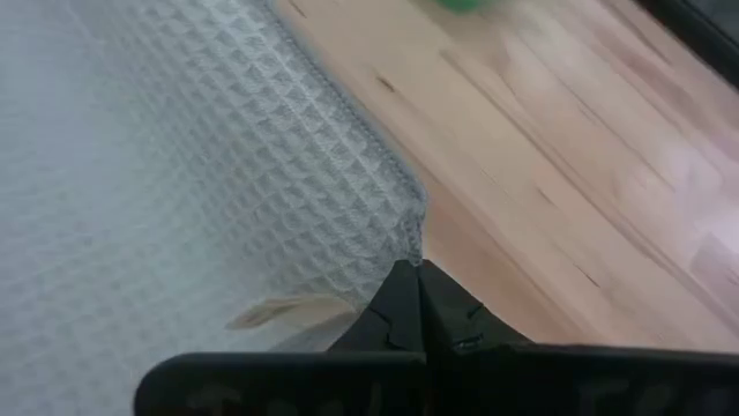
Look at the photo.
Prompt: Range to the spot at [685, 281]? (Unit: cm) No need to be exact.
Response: 23

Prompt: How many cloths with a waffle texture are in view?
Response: There is one waffle-textured cloth.

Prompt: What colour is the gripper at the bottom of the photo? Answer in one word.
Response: Black

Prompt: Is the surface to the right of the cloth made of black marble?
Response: No, it looks like light brown wood.

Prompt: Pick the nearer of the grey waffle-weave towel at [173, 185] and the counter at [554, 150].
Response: grey waffle-weave towel

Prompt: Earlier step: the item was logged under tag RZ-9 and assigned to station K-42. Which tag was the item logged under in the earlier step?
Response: Tag RZ-9

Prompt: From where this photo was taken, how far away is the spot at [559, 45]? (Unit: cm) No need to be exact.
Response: 30

